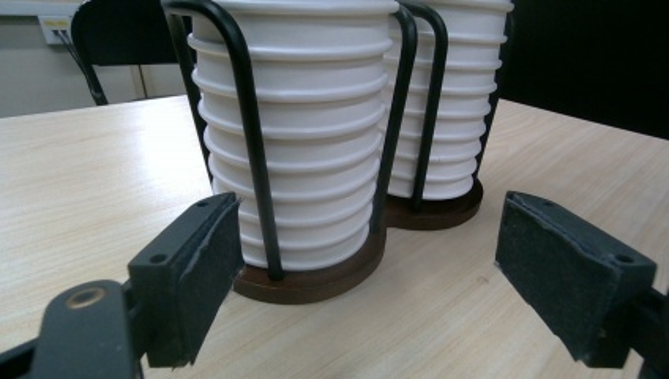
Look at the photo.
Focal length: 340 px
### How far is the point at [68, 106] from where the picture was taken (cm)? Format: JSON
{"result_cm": 121.1}

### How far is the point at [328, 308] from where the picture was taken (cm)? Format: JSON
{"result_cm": 16.4}

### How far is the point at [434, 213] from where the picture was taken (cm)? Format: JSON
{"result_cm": 22.0}

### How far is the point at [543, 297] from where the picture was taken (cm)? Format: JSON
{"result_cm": 7.9}

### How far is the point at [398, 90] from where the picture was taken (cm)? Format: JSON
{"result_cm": 16.1}

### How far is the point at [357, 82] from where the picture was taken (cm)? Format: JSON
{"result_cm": 13.1}

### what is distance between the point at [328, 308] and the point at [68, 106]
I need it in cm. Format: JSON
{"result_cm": 145.3}

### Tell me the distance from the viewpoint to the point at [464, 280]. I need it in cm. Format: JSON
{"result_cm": 18.4}

